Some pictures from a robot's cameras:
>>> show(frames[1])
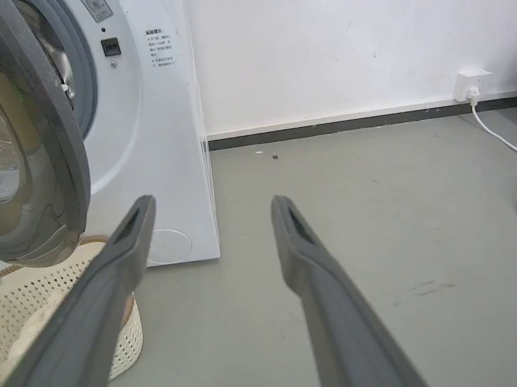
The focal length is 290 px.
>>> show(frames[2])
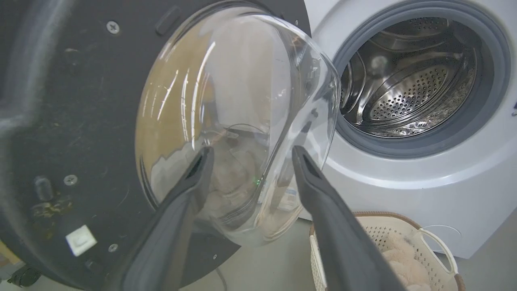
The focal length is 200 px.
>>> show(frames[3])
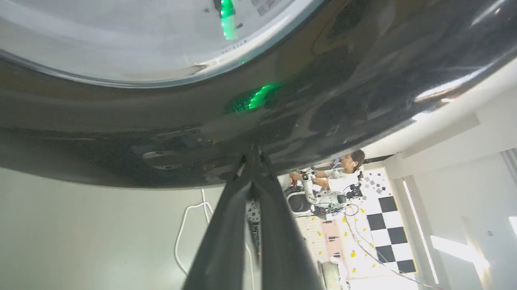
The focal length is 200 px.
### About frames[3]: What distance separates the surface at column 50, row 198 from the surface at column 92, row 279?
0.22 m

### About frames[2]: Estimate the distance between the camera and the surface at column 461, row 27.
0.34 m

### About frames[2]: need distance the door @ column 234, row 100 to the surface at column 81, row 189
0.13 m

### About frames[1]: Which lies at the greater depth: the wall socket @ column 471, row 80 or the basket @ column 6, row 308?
The wall socket

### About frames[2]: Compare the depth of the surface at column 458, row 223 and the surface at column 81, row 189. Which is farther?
The surface at column 458, row 223

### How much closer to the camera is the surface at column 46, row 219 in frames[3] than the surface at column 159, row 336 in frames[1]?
0.15 m

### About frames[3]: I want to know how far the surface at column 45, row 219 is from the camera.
0.39 m

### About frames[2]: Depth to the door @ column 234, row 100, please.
0.18 m

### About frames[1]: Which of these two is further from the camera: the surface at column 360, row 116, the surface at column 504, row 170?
The surface at column 360, row 116

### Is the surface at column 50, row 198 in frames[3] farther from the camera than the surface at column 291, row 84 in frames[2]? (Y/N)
Y

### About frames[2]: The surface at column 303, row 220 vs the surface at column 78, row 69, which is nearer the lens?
The surface at column 78, row 69

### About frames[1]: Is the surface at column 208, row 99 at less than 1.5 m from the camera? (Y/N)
Y

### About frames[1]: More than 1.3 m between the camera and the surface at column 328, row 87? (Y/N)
N

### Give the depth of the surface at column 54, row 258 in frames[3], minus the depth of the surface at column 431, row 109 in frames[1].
-0.72 m

